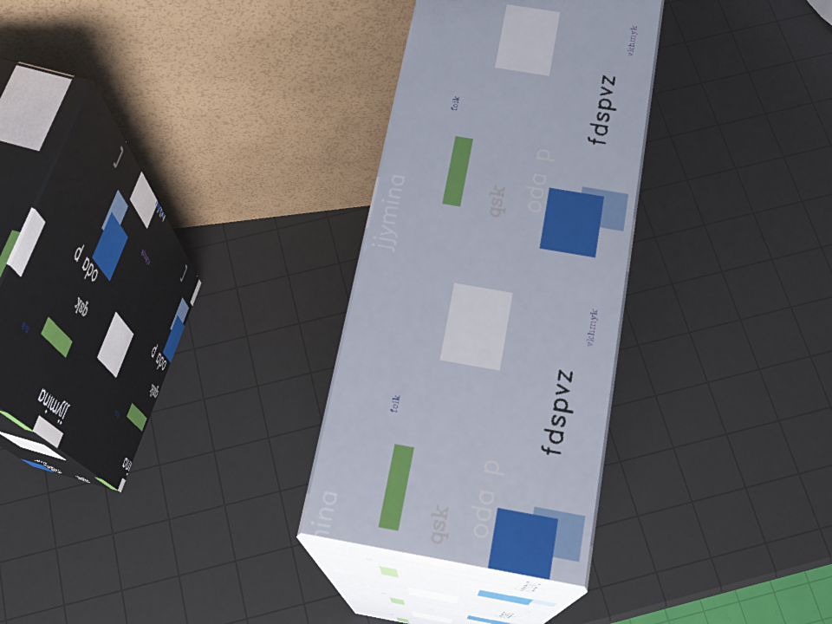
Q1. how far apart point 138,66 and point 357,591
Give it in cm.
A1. 19.1

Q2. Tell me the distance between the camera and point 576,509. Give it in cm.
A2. 24.2

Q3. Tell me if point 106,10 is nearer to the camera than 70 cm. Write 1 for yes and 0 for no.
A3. 1

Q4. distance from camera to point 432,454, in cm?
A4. 24.7

